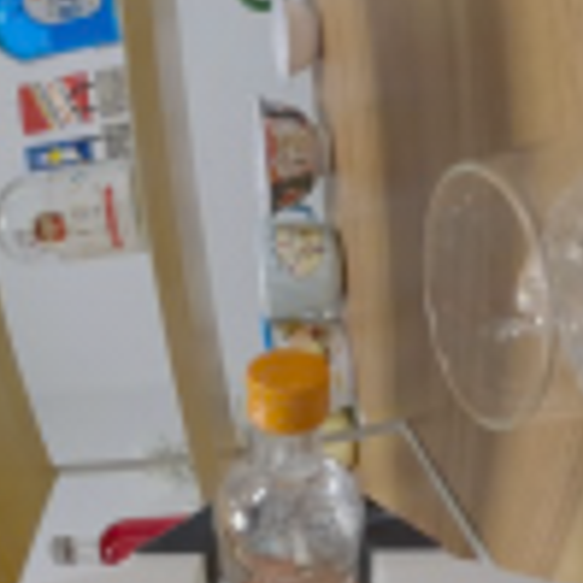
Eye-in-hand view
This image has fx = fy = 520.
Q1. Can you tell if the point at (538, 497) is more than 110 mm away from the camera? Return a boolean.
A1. true

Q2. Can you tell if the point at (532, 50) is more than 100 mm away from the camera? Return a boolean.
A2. true

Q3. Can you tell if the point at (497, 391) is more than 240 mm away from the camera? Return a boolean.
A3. false

